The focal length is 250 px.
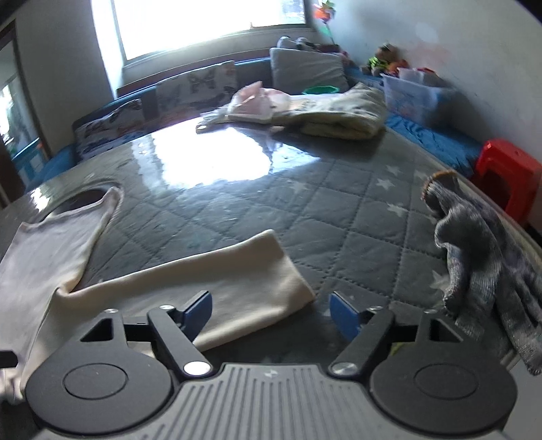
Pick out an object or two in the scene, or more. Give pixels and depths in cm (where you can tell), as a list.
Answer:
- grey knitted garment (481, 257): 14.9 cm
- red stool (505, 173)

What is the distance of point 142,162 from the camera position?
16.64 inches

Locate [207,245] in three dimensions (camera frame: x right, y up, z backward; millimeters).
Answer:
(-59, -10, -229)

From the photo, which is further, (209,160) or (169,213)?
(209,160)

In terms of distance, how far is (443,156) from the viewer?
86.6 centimetres

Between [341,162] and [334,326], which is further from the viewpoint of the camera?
[341,162]

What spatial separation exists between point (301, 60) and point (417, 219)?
6.300ft

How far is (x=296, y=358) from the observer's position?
143 millimetres

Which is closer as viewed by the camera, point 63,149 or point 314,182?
point 314,182

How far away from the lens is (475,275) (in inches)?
5.57

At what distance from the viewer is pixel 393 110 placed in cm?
128.5

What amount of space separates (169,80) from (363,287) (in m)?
1.910

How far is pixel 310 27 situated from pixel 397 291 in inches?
120.51

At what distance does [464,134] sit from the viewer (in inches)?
40.77

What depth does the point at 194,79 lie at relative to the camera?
4.907 feet

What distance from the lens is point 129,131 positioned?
5.003ft

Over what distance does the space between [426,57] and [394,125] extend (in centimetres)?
64.2

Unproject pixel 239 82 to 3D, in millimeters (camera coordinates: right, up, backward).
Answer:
(-240, 1158, -1650)
